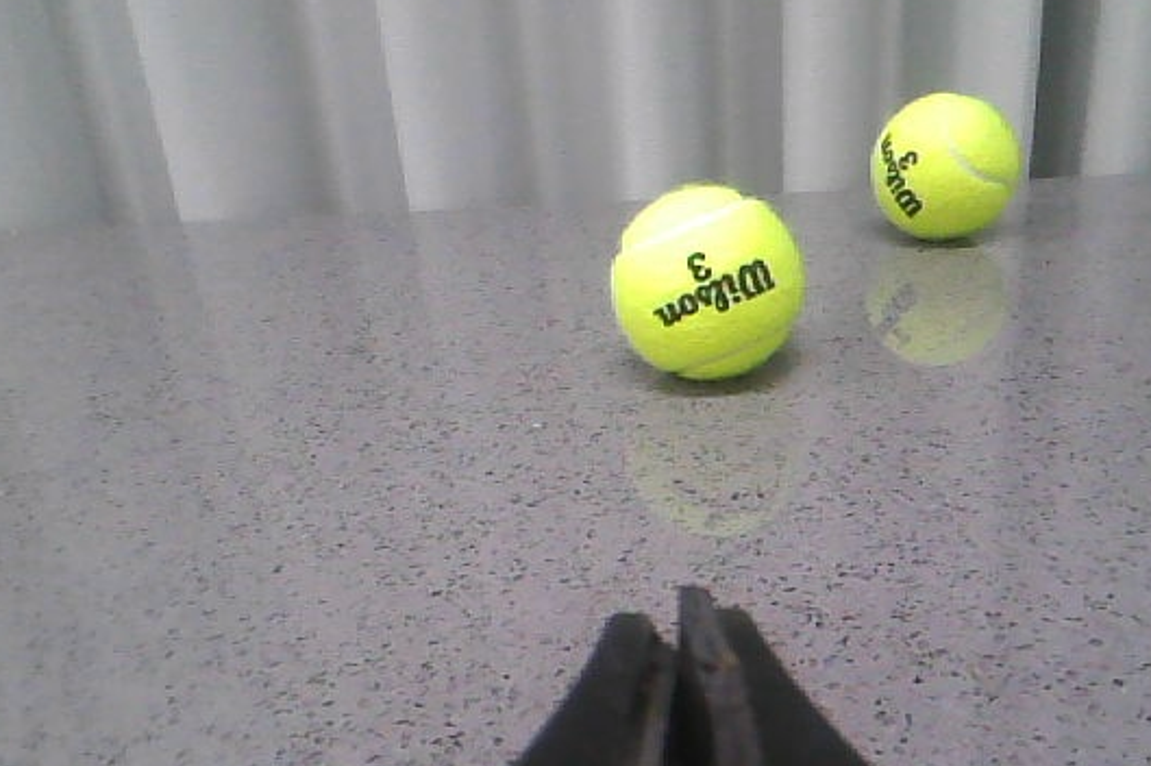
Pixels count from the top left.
To grasp the tennis ball at (706, 268), the gripper must open about 6.2 cm.
